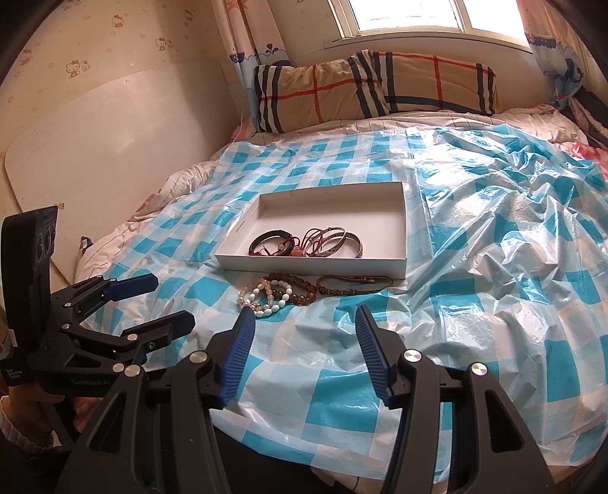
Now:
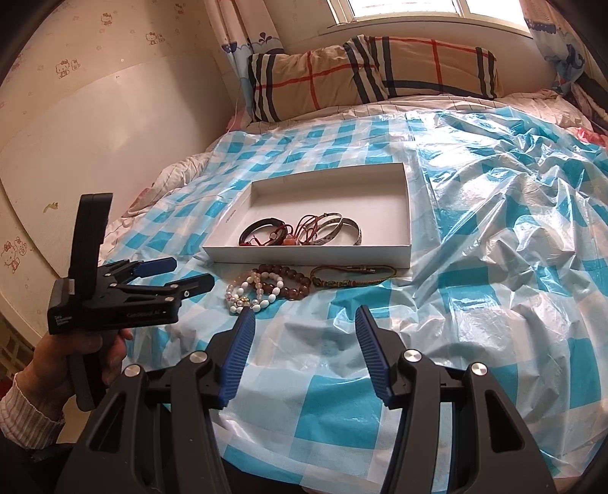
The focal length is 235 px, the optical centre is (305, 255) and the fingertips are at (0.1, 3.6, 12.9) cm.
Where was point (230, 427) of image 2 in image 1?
[248, 415]
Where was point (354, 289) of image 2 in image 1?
[356, 296]
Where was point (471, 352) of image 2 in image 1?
[457, 350]
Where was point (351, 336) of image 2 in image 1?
[353, 336]
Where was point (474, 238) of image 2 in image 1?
[463, 253]
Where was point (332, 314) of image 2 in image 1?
[337, 317]
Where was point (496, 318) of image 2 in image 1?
[480, 322]
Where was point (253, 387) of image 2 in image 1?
[270, 379]
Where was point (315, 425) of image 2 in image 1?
[324, 411]
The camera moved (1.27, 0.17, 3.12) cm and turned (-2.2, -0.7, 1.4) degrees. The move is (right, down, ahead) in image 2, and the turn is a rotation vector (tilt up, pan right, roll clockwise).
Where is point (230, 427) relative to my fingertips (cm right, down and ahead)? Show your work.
Match in image 1: (248, 415)
Lens distortion: too large to triangulate
Depth by eye ~ 12.6 cm
Right of the camera ~ -5.3 cm
Down from the camera ~ 12.2 cm
From the fingertips = (right, down, depth) - fingertips = (-5.3, 12.2, 12.6) - (0.1, 3.6, 12.9) = (-5.4, 8.6, -0.3) cm
Between the fingers? no
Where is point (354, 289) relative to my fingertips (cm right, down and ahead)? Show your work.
Match in image 1: (356, 296)
Lens distortion: small
With the camera's turn undone = (356, 296) rotated by (2.2, 0.7, -1.4) degrees = (360, 286)
Parallax in x = 360 - 354 = 6 px, too small to triangulate
Depth by eye ~ 22.0 cm
Right of the camera ~ 4.8 cm
Down from the camera ~ 3.3 cm
From the fingertips = (right, down, depth) - fingertips = (4.8, 3.3, 22.0) - (0.1, 3.6, 12.9) = (4.7, -0.3, 9.1) cm
Between the fingers? no
